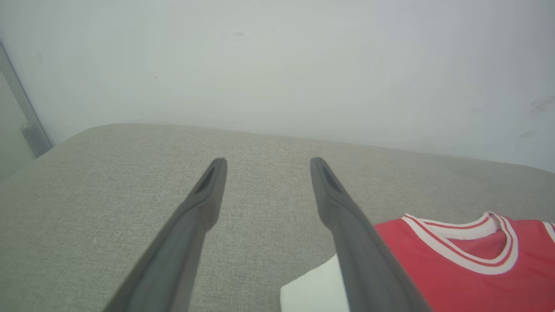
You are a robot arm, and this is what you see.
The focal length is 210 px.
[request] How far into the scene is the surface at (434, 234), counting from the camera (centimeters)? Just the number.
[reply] 24
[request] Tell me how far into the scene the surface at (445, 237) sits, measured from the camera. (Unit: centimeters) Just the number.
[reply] 24
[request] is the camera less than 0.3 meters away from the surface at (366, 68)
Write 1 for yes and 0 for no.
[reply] 0
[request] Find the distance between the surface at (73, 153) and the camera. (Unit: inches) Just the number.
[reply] 13
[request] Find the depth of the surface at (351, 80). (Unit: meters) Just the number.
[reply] 0.52
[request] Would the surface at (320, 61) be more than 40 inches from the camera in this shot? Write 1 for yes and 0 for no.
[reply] 0
